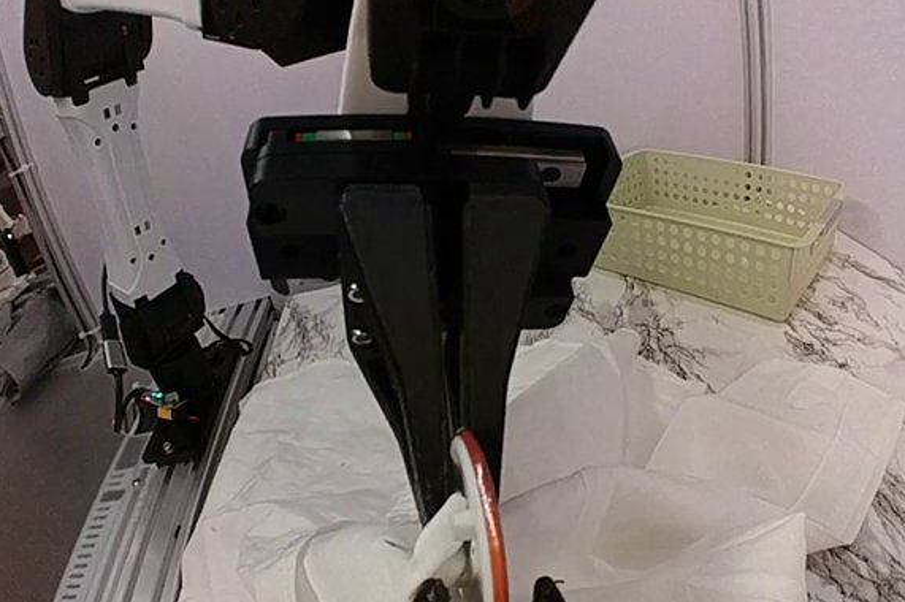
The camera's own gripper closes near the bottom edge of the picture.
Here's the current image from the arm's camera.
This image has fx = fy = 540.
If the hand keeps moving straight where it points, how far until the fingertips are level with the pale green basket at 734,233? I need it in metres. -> 0.361 m or so.
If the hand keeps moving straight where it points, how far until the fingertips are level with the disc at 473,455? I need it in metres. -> 0.013 m or so.
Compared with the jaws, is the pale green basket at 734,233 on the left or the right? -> Right, no doubt.
